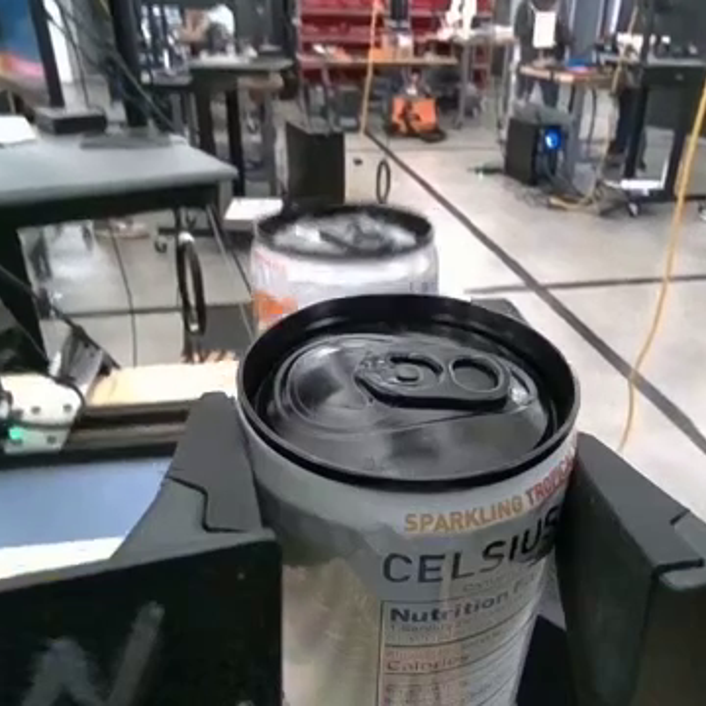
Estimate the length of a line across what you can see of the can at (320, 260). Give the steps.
Real size ≈ 5.3 cm
Edges: (251, 275), (431, 238)
Size in pixels = √((431 − 251)² + (275 − 238)²) = 184 px
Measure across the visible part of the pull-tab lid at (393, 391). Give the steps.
Real size ≈ 5.1 cm
Edges: (242, 391), (575, 391)
Size in pixels = 575 − 242 = 333 px
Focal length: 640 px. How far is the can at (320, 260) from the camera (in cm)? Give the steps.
Depth = focal length × real size ÷ size in pixels = 640 × 5.3 ÷ 184 = 18.4 cm
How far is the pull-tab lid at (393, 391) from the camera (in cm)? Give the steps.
Depth = focal length × real size ÷ size in pixels = 640 × 5.1 ÷ 333 = 9.8 cm
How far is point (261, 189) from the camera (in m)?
3.907
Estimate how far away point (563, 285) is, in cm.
315.5
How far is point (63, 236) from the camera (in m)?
3.282
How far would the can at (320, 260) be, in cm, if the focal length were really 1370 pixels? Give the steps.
Depth = focal length × real size ÷ size in pixels = 1370 × 5.3 ÷ 184 = 39.5 cm
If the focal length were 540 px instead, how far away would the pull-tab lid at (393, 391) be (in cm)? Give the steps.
Depth = focal length × real size ÷ size in pixels = 540 × 5.1 ÷ 333 = 8.3 cm
